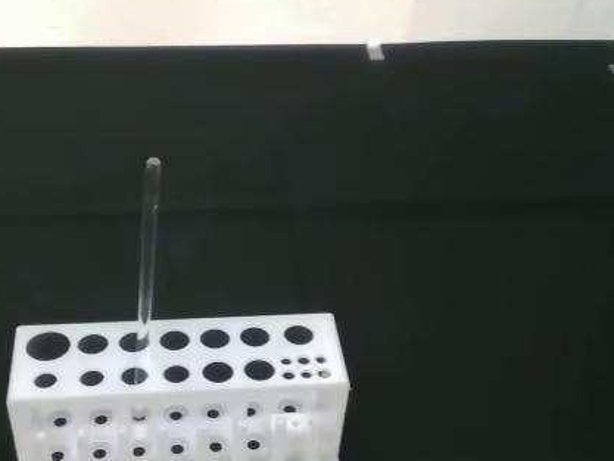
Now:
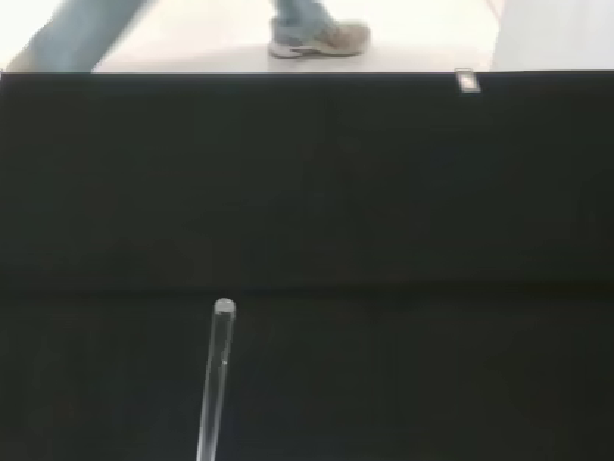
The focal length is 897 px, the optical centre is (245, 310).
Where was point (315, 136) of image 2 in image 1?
[244, 95]
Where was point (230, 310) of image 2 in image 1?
[157, 163]
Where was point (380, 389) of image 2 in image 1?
[291, 281]
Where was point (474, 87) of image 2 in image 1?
[380, 55]
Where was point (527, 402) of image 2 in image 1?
[405, 287]
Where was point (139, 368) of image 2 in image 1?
[99, 270]
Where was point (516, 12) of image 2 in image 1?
[432, 0]
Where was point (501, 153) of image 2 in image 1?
[398, 107]
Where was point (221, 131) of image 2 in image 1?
[165, 92]
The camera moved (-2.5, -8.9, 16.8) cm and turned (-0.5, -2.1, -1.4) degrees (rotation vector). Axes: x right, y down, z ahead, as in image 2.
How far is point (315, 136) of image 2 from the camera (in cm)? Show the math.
In image 1: (244, 95)
Lens distortion: small
Without the rotation = (244, 95) rotated by (0.5, 2.1, 1.4) degrees = (282, 87)
Shift in y = 87 - 136 = -49 px
Pixels from centre = 87 - 310 = -223 px
Depth = (focal length * move down - pixels from centre * move ahead) / shift = (897 * (-8.9) - (-223) * 16.8) / (-49) = (-7983.3 - (-3746.4)) / (-49) = -4236.9 / (-49) = 86.5 cm
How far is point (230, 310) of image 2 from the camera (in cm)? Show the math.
In image 1: (157, 163)
Lens distortion: small
Without the rotation = (157, 163) rotated by (0.5, 2.1, 1.4) degrees = (194, 154)
Shift in y = 154 - 310 = -156 px
Pixels from centre = 154 - 310 = -156 px
Depth = (focal length * move down - pixels from centre * move ahead) / shift = (897 * (-8.9) - (-156) * 16.8) / (-156) = (-7983.3 - (-2620.8)) / (-156) = -5362.5 / (-156) = 34.4 cm
